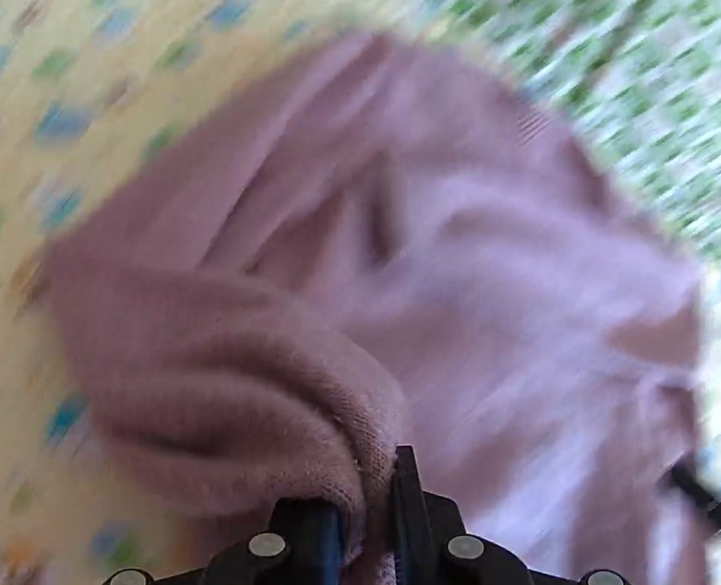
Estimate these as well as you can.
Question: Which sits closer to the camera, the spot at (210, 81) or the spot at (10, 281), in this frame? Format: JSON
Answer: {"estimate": "spot at (10, 281)"}

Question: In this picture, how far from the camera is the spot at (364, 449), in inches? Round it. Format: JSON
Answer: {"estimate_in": 4}

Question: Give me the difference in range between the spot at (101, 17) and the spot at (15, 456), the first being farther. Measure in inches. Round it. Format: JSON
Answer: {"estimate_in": 4}

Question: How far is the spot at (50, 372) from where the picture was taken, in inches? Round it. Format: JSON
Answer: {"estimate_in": 8}

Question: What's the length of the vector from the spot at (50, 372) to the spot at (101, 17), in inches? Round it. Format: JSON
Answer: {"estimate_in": 11}

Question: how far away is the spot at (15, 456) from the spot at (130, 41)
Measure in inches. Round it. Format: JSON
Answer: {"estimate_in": 11}

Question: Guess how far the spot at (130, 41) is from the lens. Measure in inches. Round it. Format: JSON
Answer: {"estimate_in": 11}

